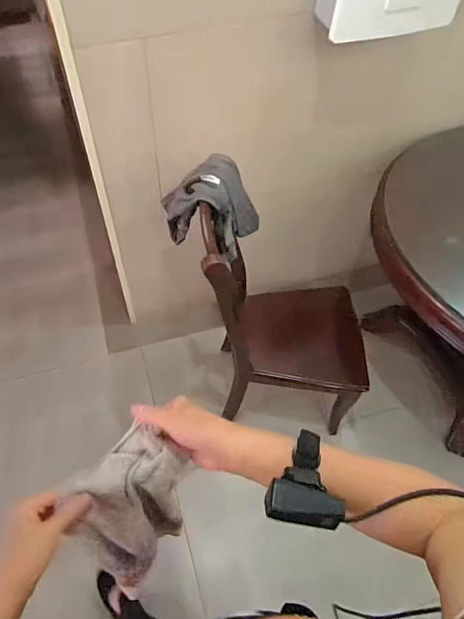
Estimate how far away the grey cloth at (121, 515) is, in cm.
50.8
